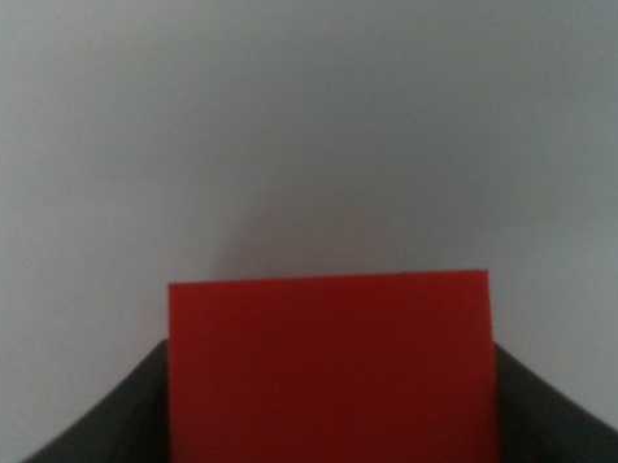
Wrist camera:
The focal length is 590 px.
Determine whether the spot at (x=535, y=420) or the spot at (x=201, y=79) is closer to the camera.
the spot at (x=535, y=420)

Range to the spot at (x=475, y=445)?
9.5 cm

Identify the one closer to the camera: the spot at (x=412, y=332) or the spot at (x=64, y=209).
the spot at (x=412, y=332)

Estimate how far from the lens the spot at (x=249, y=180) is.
15.0 cm

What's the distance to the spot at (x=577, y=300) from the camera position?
16.4 cm

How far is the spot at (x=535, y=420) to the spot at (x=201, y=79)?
11.0 cm

